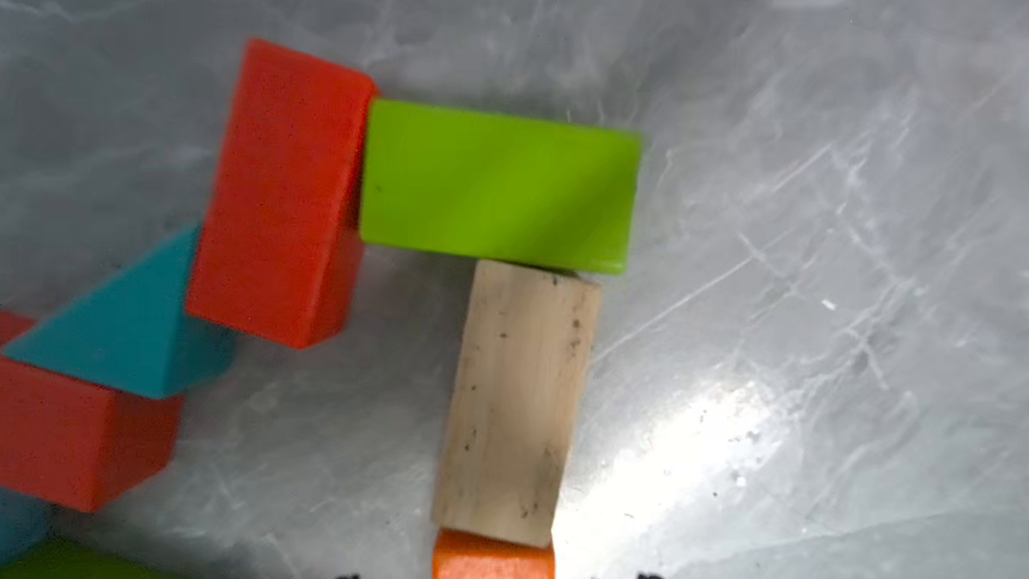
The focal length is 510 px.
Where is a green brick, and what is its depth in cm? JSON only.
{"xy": [476, 186], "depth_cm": 11.1}
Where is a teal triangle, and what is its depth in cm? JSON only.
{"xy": [126, 341], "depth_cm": 11.7}
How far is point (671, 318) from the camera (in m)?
0.142
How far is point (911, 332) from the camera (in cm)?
14.2
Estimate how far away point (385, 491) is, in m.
0.148
